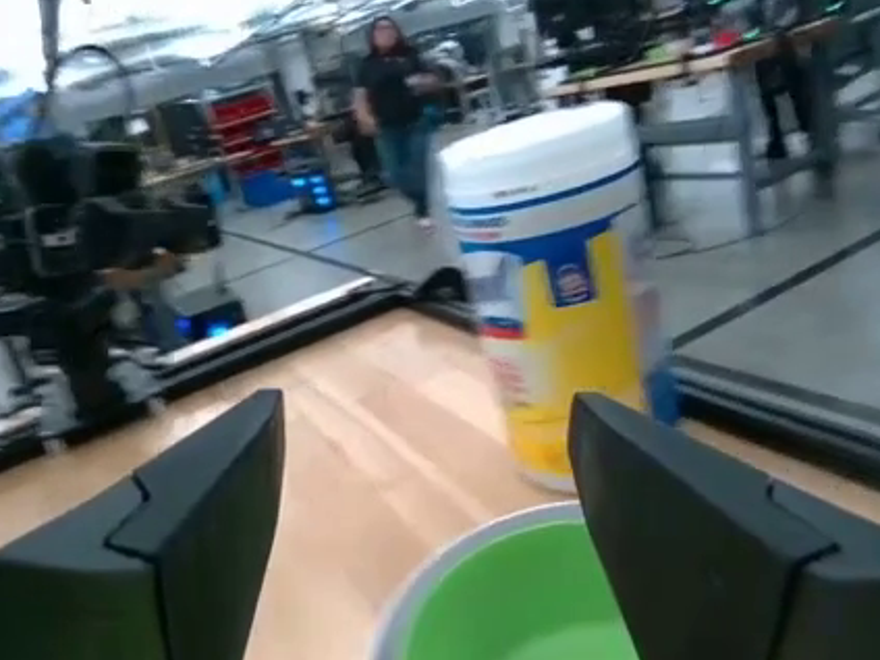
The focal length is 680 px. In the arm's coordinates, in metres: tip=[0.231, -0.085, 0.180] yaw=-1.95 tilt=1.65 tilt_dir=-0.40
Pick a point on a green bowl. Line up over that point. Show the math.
Green bowl: pixel (530, 602)
Where the gripper would land: below the image
Error right in the image ≈ 0.010 m
Error up in the image ≈ 0.150 m
Image right, in the arm's axes = (cos(yaw), sin(yaw)) = (cos(-1.95), sin(-1.95)) = (-0.370, -0.929)
Image up, in the arm's axes = (-sin(yaw), cos(yaw)) = (0.929, -0.370)
Move = error right * image right + error up * image up = 0.010 * (-0.370, -0.929) + 0.150 * (0.929, -0.370) = (0.136, -0.065) m
Goal = tip + move = (0.231, -0.085) + (0.136, -0.065) = (0.367, -0.150) m
Length of the move = sqrt(0.136^2 + (-0.065)^2) = 0.151 m
Lined up before the move (within 0.02 m)? 0.151 >= 0.02, so no
